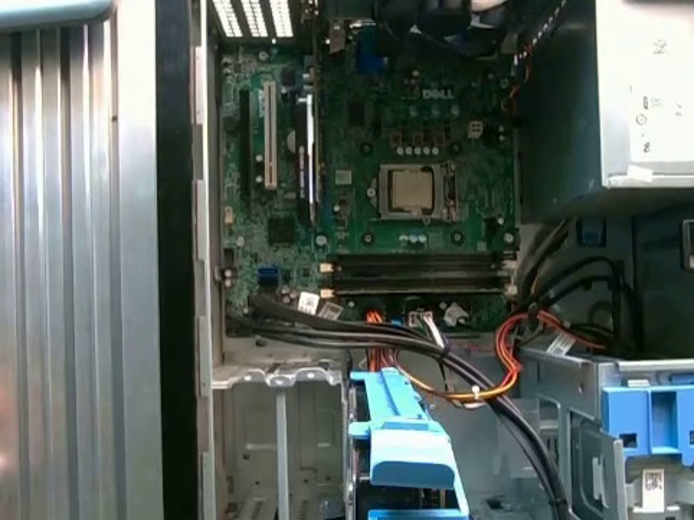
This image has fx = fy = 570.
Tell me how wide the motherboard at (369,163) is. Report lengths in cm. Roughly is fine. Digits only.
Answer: 24
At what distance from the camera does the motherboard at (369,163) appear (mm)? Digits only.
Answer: 471
